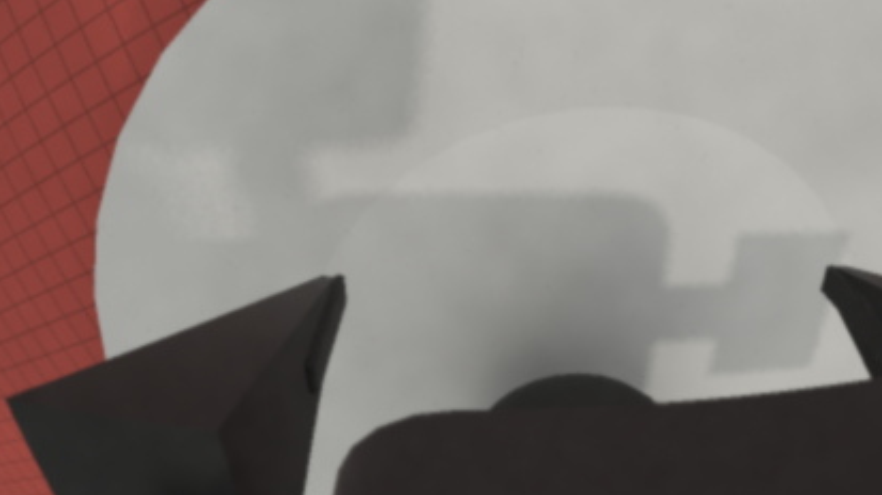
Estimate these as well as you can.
- Compute the x-y correction (end-effector frame, no approach) needed to point the gripper at the plate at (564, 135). (in mm) No need to be exact.
- The offset is 5 millimeters to the left and 23 millimeters up.
- What is the projected distance from the fingertips to the plate along the approach direction, in mm? No need to be exact.
- The plate: 24 millimeters.
- My hand camera: how far up or down to the spot at (558, 82) from my aim, in mm? No need to be exact.
- It's 35 millimeters up.
